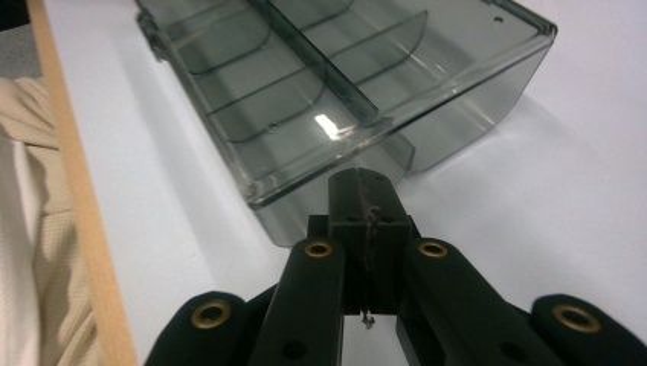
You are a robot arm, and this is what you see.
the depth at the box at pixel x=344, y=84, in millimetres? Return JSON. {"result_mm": 171}
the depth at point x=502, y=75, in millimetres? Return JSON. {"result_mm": 116}
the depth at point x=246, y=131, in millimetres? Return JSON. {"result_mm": 164}
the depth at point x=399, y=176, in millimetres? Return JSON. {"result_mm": 138}
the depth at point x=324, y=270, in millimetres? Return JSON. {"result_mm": 65}
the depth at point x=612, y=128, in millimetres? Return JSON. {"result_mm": 152}
